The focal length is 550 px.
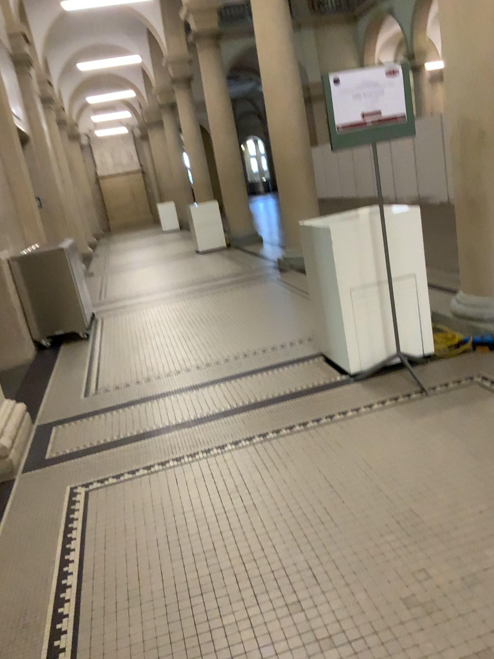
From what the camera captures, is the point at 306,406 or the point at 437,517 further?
the point at 306,406

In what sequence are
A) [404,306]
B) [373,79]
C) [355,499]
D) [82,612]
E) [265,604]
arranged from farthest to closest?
[404,306] > [373,79] > [355,499] > [82,612] > [265,604]

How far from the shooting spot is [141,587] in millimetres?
2033

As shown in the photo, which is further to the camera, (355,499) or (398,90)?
(398,90)

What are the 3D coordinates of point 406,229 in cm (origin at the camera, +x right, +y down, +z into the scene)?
(100, -62, 347)

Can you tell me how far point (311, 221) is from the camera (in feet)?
11.2

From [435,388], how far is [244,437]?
3.73 feet

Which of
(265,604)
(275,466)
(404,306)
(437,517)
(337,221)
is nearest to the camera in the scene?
(265,604)

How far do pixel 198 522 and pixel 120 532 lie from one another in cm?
34

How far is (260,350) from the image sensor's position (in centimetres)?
439

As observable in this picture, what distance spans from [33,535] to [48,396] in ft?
6.06

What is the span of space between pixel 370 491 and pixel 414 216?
1.89m

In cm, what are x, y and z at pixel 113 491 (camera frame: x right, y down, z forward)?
(-67, 81, 272)

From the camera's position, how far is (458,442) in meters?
2.57

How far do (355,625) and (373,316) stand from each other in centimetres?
215

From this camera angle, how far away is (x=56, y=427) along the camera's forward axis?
3607 millimetres

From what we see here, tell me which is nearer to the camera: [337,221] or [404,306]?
[337,221]

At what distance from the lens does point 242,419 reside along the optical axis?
3268 millimetres

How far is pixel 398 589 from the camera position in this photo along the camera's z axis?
1.80 metres

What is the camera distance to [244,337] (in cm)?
477

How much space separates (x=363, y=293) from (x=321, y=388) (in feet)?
2.16

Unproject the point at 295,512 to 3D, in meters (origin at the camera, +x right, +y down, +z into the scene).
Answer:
(0.20, 0.77, 2.30)

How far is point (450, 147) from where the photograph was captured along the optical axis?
3.74 metres
